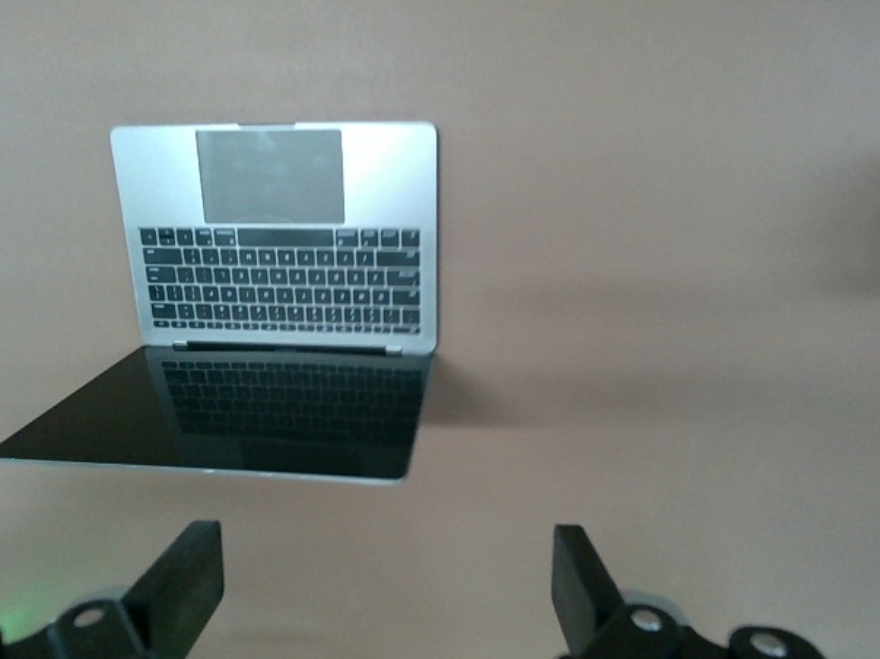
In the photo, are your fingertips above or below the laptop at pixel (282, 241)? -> The fingertips appear below the laptop at pixel (282, 241) in the photo.
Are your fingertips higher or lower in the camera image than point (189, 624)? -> In the camera image, the fingertips appear higher than point (189, 624).
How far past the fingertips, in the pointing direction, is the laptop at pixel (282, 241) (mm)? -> Looks like 386mm.
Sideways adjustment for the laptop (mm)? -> Roughly 125mm left for the laptop.
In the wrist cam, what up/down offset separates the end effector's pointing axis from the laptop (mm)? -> Nudge it 102mm up.
